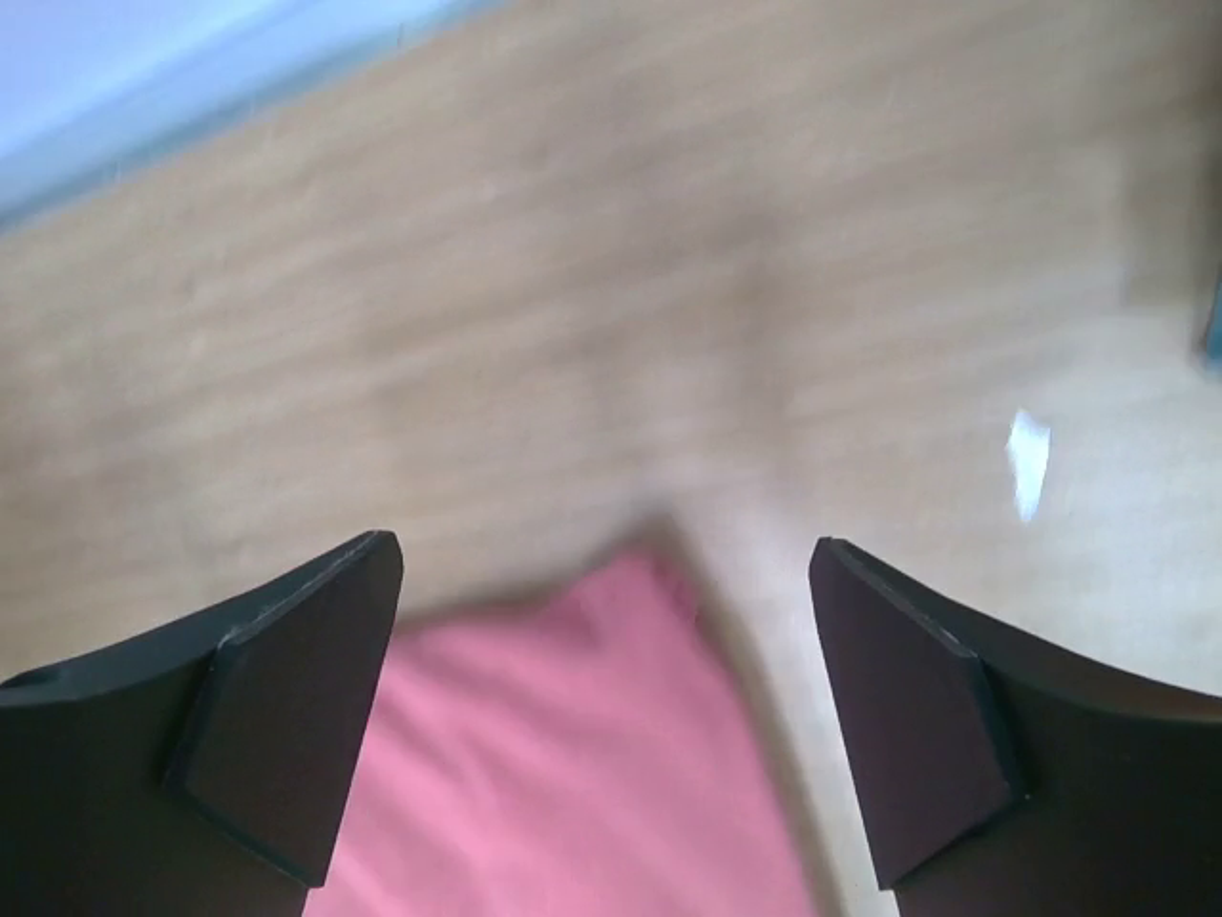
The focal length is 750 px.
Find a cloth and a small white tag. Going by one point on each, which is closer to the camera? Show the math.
Cloth: pixel (562, 765), depth: about 28.7 cm
Small white tag: pixel (1028, 444), depth: about 22.9 cm
Depths: 22.9 < 28.7
Answer: small white tag
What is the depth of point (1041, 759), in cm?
6.9
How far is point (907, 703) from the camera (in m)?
0.100
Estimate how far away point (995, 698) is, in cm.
7.8
